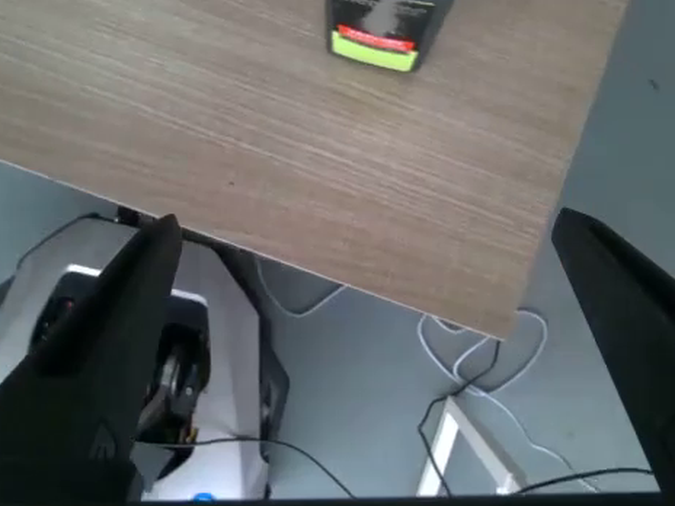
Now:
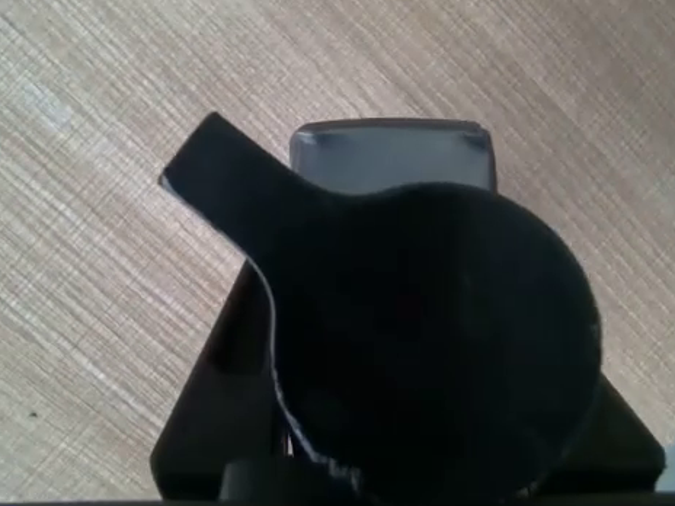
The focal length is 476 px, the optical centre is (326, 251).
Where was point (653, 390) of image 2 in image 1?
[574, 42]
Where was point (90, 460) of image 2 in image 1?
[270, 204]
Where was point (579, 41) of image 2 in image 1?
out of view
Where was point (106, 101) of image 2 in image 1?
[204, 13]
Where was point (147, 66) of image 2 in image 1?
out of view
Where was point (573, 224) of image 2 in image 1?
out of view
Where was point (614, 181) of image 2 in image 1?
out of view
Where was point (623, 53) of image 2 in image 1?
out of view
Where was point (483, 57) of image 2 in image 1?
out of view
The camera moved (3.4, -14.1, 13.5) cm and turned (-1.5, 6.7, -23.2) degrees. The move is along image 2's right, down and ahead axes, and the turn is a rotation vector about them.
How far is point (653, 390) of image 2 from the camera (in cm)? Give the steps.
Same point in image 1: (574, 42)
Lens distortion: small
Corrected for the turn = (574, 42) rotated by (1.5, -6.7, 23.2) degrees = (570, 139)
Shift in y = 139 − 390 = -251 px
Pixels from centre = 139 − 251 = -112 px
Depth = (focal length × move down − pixels from centre × move ahead) / shift = (476 × (-14.1) − (-112) × 13.5) / (-251) = (-6711.6 − (-1512)) / (-251) = -5199.6 / (-251) = 20.7 cm
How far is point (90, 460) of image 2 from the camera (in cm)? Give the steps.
Same point in image 1: (270, 204)
Lens distortion: small
Corrected for the turn = (270, 204) rotated by (1.5, -6.7, 23.2) degrees = (240, 161)
Shift in y = 161 − 460 = -299 px
Pixels from centre = 161 − 251 = -90 px
Depth = (focal length × move down − pixels from centre × move ahead) / shift = (476 × (-14.1) − (-90) × 13.5) / (-299) = (-6711.6 − (-1215)) / (-299) = -5496.6 / (-299) = 18.4 cm
